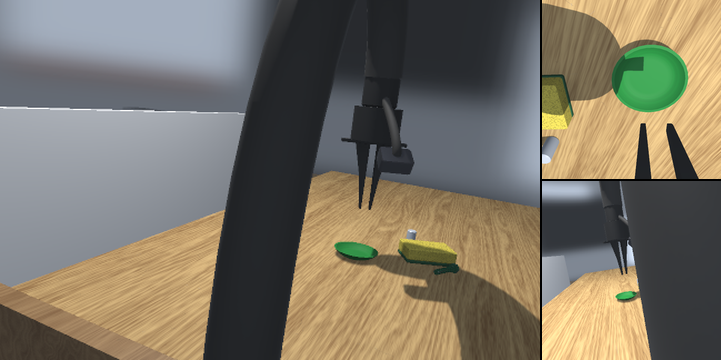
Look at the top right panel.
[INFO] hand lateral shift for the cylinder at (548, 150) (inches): 4.9 to the left
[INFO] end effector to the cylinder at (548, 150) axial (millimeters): 72
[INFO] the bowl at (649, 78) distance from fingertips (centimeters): 9.2
